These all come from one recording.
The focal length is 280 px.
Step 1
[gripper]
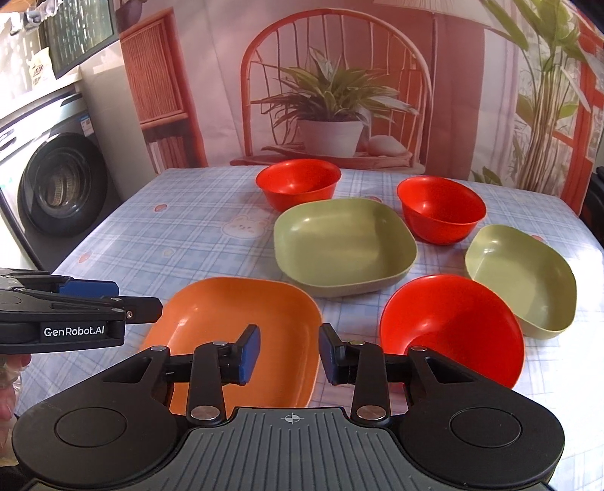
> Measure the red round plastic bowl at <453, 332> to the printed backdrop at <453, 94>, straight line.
That's roughly 50.1cm.
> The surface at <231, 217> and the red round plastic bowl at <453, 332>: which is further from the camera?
Farther: the surface at <231, 217>
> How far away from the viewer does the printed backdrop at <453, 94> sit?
I'd say 43.0cm.
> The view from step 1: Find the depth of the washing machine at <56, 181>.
Maybe 102.6cm.
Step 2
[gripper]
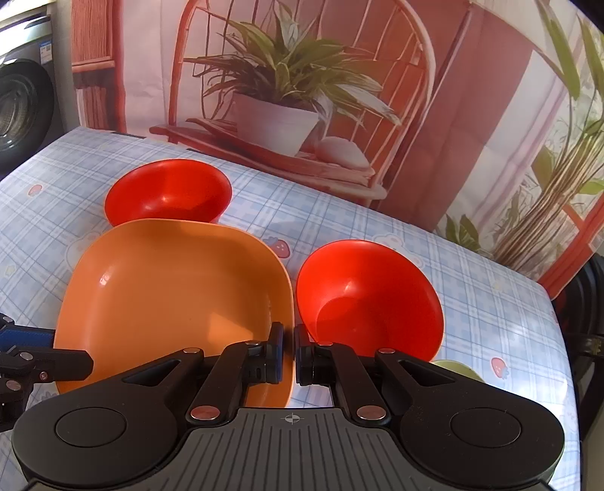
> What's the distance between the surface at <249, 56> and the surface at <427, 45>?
Close to 25.8cm.
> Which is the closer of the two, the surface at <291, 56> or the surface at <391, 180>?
Should be the surface at <291, 56>.
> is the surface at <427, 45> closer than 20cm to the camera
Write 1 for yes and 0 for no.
0
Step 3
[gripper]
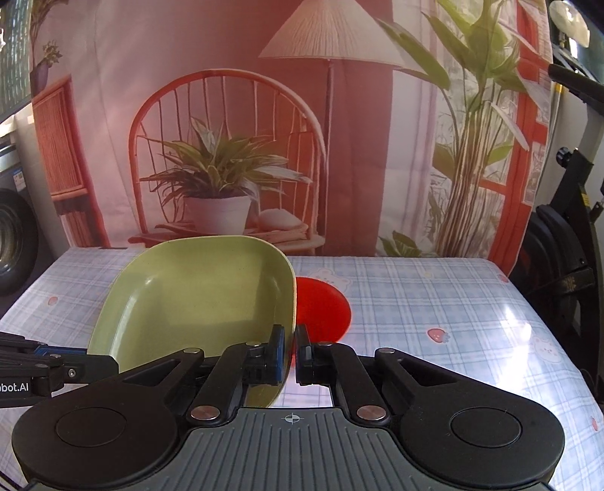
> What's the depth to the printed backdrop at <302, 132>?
It's 46.3cm away.
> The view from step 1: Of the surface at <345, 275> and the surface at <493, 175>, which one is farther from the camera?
the surface at <493, 175>
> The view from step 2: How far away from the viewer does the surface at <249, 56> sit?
The camera is 33.7cm from the surface at <249, 56>.
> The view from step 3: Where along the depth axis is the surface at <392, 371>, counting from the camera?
7.5cm from the camera.
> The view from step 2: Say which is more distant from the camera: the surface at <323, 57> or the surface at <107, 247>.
The more distant is the surface at <323, 57>.
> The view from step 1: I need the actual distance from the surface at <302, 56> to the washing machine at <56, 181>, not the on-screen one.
~134.2cm
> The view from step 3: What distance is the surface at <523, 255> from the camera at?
Estimated at 59.6cm.
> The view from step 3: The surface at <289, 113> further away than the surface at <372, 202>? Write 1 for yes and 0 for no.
0
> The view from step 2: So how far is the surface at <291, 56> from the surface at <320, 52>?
About 4.3cm, straight-line.
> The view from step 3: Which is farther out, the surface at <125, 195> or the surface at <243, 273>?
That's the surface at <125, 195>.
